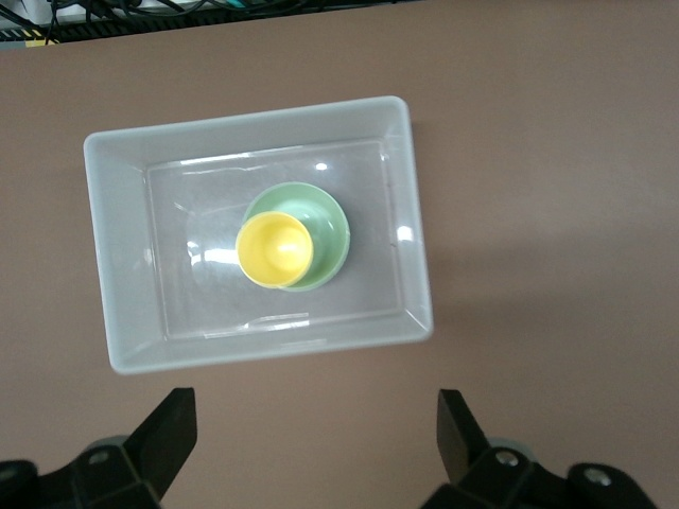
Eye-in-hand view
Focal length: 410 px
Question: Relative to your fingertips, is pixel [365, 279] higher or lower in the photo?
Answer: higher

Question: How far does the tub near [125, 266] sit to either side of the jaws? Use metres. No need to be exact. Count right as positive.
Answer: -0.23

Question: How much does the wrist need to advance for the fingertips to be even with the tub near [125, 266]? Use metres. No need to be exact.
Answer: 0.28

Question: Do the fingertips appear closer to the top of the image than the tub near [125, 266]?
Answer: no

